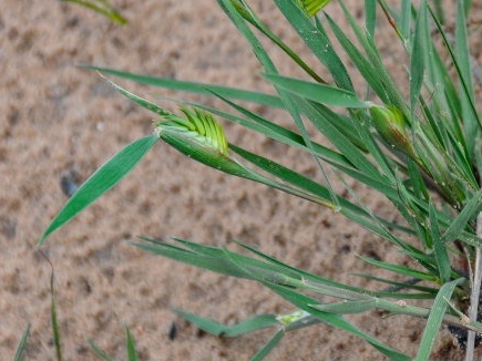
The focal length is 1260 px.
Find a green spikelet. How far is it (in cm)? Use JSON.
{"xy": [198, 137], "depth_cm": 21.2}
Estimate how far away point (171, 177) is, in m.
0.32
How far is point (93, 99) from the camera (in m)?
0.33
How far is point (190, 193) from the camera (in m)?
0.32
